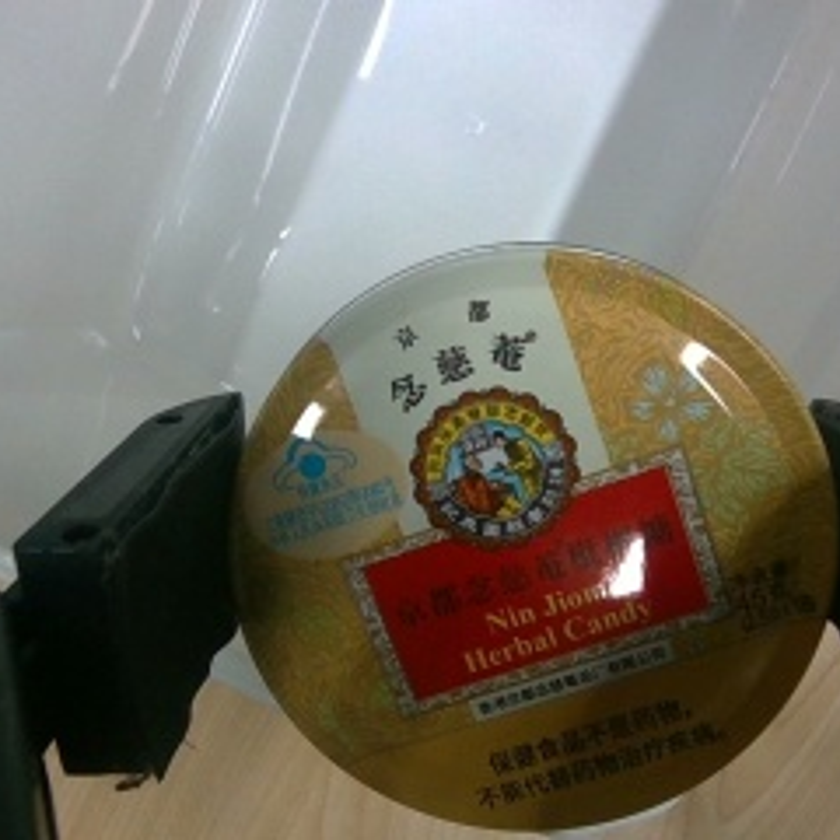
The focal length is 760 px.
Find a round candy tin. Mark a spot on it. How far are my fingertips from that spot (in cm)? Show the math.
Where the fingertips would meet: pixel (520, 463), depth ≈ 11.2 cm
Round candy tin: pixel (537, 544), depth ≈ 8.3 cm
Ahead = object depth − fingertip depth = 8.3 − 11.2 = -2.9 cm
Right of the fingertips ≈ -0.1 cm
Down from the fingertips ≈ 0.7 cm
Straight-line distance = √(ahead² + right² + down²) = √((-2.9)² + (-0.1)² + 0.7²) = 3.0 cm
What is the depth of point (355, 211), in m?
0.231
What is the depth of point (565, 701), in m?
0.086
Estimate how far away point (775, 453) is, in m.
0.083
